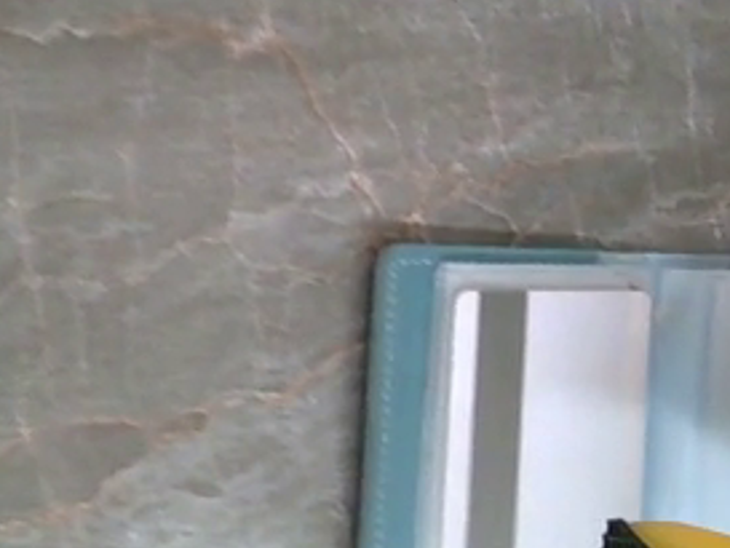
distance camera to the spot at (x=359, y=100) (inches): 8.9
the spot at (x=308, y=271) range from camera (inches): 8.9
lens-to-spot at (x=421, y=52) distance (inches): 9.2
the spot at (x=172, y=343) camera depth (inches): 8.4
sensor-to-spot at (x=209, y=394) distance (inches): 8.6
